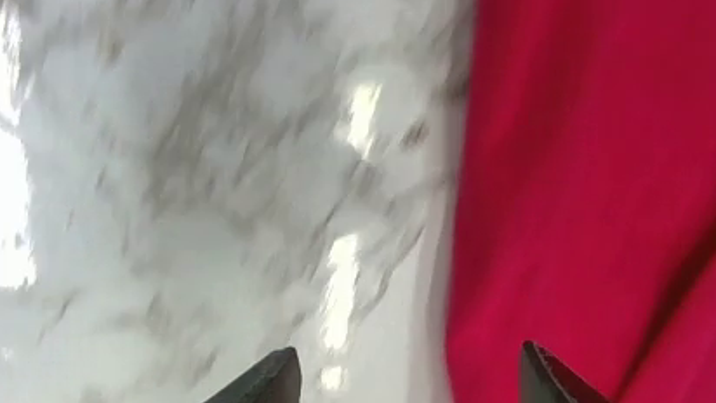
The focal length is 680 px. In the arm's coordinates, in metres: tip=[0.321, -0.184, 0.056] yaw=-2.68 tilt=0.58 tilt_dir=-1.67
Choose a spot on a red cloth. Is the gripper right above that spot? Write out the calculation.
Red cloth: pixel (713, 108)
Spot straight below the gripper: (354, 288)
Gap right in the picture ≈ 0.107 m
Gap up in the picture ≈ 0.044 m
Picture right, in the arm's axes = (cos(yaw), sin(yaw)) = (cos(-2.68), sin(-2.68)) = (-0.895, -0.445)
Picture up, in the arm's axes = (-sin(yaw), cos(yaw)) = (0.445, -0.895)
Move = gap right × picture right + gap up × picture up = 0.107 × (-0.895, -0.445) + 0.044 × (0.445, -0.895) = (-0.076, -0.087) m
Target = tip + move = (0.321, -0.184) + (-0.076, -0.087) = (0.245, -0.271) m
Length of the move = √((-0.076)² + (-0.087)²) = 0.116 m
Lined up (within 0.02 m)? 0.116 ≥ 0.02, so no
